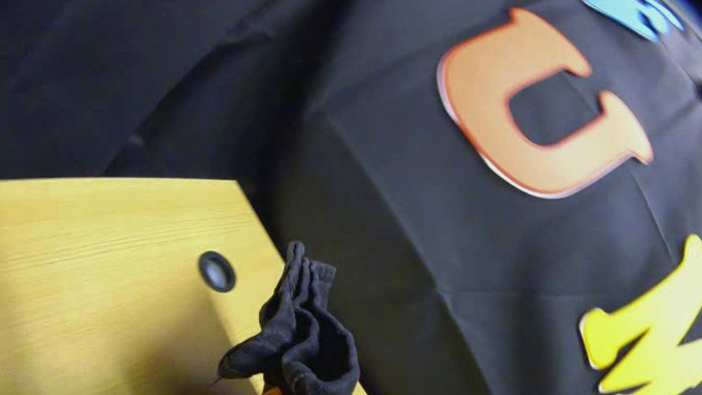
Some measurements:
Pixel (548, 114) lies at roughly forty centimetres from the camera.
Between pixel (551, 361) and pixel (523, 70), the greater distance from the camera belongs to pixel (523, 70).
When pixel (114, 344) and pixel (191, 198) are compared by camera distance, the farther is pixel (191, 198).
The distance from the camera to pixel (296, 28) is forty-nine centimetres.
